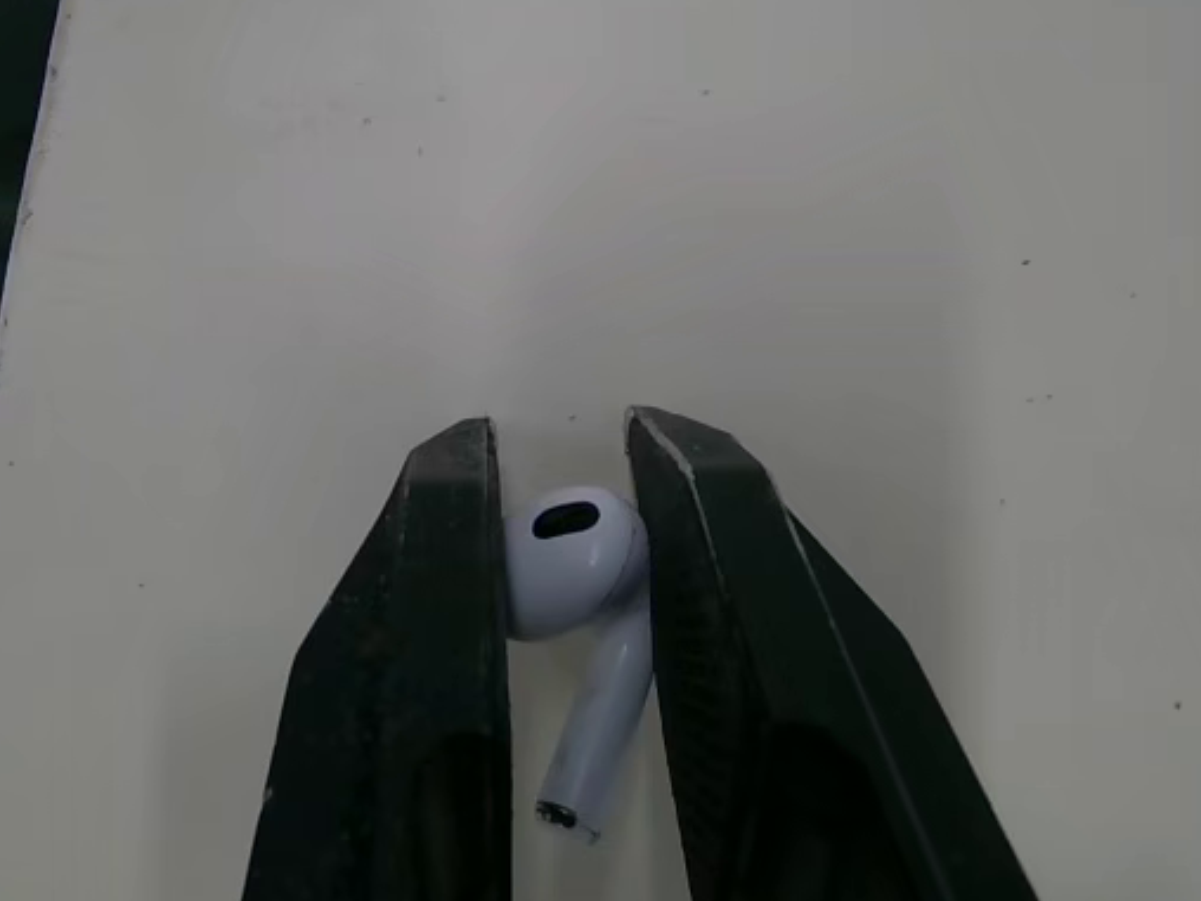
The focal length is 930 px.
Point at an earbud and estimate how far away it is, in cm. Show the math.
Position in the image: (578, 549)
Edges: (573, 488), (588, 840)
Size in pixels = √((588 - 573)² + (840 - 488)²) = 352 px
True size ≈ 3.2 cm
Distance from the camera = focal length × true size / size in pixels = 930 × 3.2 / 352 = 8.5 cm
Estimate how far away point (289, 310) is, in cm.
10.8
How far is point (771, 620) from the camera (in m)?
0.066
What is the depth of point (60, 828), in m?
0.103
